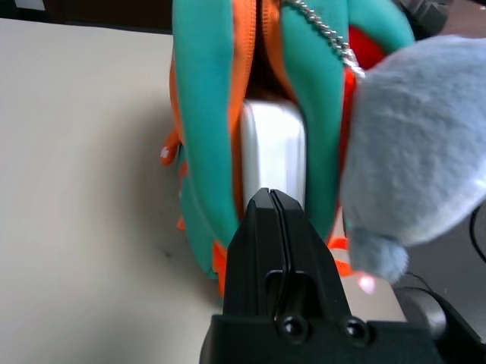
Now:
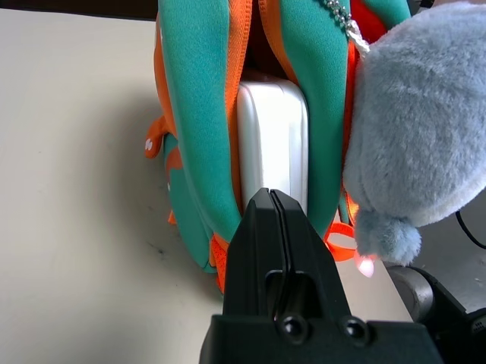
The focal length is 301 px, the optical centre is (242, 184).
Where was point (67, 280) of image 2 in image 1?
[79, 277]
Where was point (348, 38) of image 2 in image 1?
[344, 65]
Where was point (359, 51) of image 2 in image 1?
[355, 77]
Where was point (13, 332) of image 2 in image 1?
[28, 321]
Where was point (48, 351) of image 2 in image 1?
[58, 341]
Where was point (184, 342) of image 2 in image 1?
[183, 344]
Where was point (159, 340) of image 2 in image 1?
[160, 340]
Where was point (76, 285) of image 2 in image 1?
[87, 282]
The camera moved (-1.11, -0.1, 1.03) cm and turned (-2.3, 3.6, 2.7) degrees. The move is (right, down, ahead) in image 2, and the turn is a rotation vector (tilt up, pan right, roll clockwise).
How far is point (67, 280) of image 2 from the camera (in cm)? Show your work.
Match in image 1: (79, 277)
Lens distortion: small
Without the rotation = (79, 277) rotated by (2.3, -3.6, -2.7) degrees = (60, 275)
Shift in x = 60 - 67 = -7 px, too small to triangulate
Depth by eye ≈ 24.0 cm
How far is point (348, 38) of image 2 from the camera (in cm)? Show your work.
Match in image 1: (344, 65)
Lens distortion: small
Without the rotation = (344, 65) rotated by (2.3, -3.6, -2.7) degrees = (319, 49)
Shift in x = 319 - 348 = -29 px
Pixels from centre = 319 - 242 = 77 px
Depth = (focal length × move right - pixels from centre × move ahead) / shift = (301 × (-1.11) - 77 × 1.03) / (-29) = (-334.11 - 79.31) / (-29) = -413.42 / (-29) = 14.3 cm
